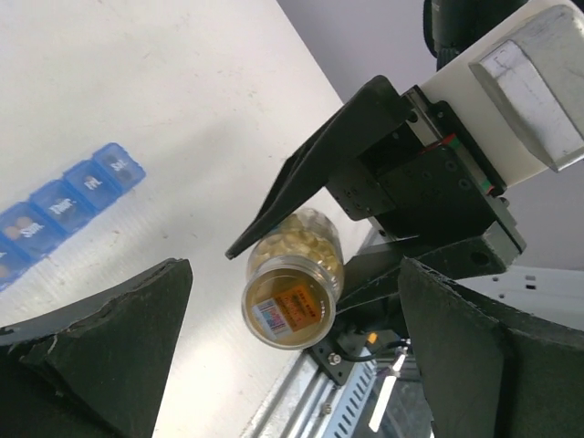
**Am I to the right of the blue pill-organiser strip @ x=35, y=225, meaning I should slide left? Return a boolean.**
True

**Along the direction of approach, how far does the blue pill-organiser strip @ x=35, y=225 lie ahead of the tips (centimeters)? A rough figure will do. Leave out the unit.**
8

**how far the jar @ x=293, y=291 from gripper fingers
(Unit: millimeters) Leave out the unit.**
10

